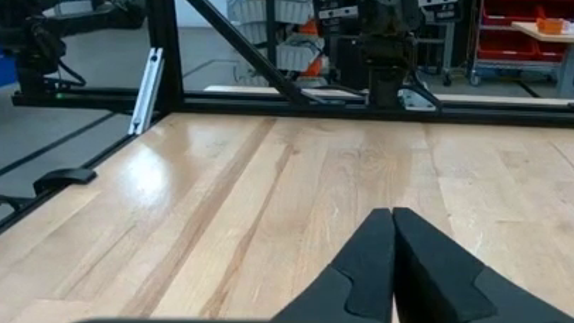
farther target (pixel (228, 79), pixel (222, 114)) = pixel (228, 79)
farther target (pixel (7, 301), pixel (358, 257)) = pixel (7, 301)
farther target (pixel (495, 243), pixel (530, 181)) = pixel (530, 181)
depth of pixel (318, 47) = 119.1 in
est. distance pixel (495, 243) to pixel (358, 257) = 14.7 in
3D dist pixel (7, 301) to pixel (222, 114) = 18.1 in
